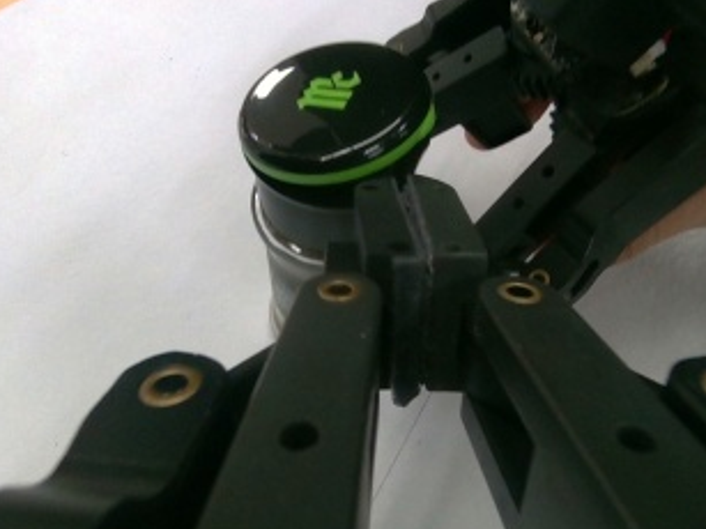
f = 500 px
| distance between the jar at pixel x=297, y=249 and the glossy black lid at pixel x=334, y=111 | 3.5 cm |
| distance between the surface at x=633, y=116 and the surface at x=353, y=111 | 6.2 cm |
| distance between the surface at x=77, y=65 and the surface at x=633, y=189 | 27.0 cm |
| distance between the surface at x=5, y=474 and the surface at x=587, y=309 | 22.4 cm |
